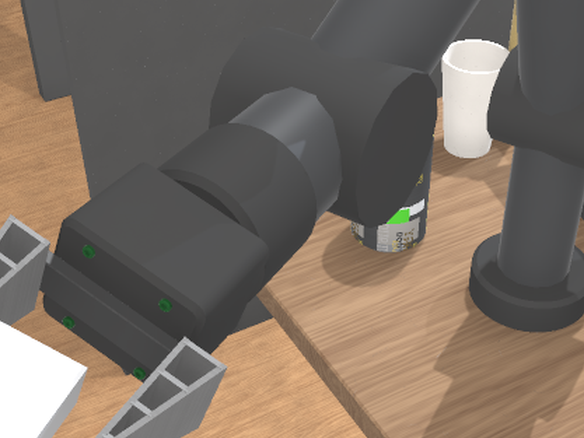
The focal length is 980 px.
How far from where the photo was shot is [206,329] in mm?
351

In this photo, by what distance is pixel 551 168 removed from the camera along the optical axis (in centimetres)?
73.9

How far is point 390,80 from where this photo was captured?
444 millimetres

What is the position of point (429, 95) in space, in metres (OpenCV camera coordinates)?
(0.066, -0.059, 0.475)

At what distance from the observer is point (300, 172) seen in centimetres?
40.8

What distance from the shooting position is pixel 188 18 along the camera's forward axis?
1.29 meters

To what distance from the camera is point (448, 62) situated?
1.00 metres

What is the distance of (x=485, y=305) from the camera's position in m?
0.83

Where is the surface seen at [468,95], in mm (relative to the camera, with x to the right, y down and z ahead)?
(174, -121, 967)

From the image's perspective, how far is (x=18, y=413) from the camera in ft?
0.99
